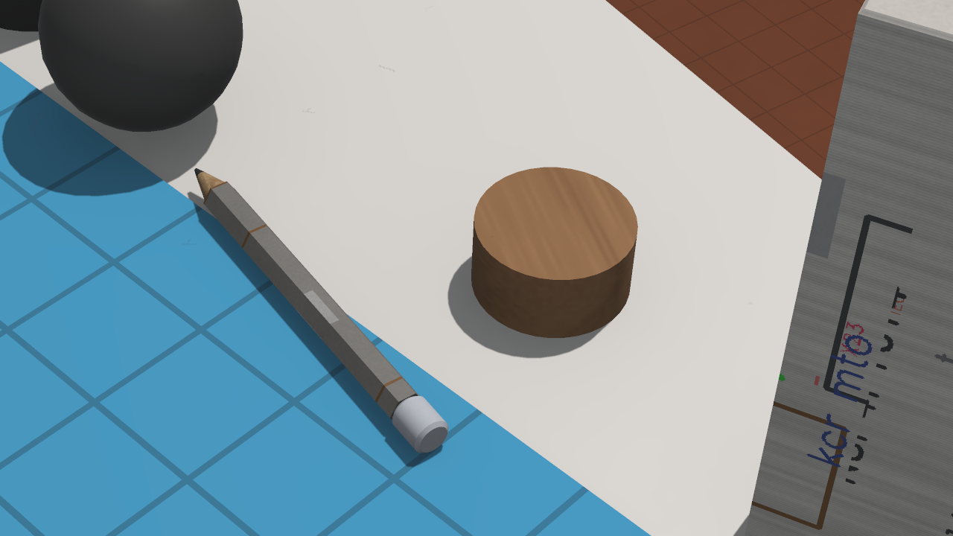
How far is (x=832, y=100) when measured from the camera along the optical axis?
5.700ft

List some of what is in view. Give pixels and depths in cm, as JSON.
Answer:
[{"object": "pencil", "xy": [325, 316], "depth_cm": 49.4}]

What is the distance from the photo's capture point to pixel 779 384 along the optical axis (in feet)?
1.279

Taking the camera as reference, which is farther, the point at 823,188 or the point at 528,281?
the point at 528,281

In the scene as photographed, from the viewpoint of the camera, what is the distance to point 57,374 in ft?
1.606

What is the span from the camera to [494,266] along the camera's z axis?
49.8 centimetres

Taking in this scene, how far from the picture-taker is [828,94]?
1.744 meters

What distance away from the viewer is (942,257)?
1.150 feet

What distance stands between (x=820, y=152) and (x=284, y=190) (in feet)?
3.935

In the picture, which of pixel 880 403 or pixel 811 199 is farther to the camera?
pixel 811 199

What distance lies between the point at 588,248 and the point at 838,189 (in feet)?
0.505

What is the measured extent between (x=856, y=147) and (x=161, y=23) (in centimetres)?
23.6

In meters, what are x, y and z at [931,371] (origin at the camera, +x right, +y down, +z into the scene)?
(0.087, 0.020, 0.370)

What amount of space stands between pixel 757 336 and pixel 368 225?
11.1cm

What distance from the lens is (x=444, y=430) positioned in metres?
0.472

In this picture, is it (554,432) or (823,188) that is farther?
(554,432)

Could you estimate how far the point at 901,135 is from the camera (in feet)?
1.105

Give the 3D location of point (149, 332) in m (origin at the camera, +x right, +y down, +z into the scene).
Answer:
(-0.085, 0.017, 0.501)
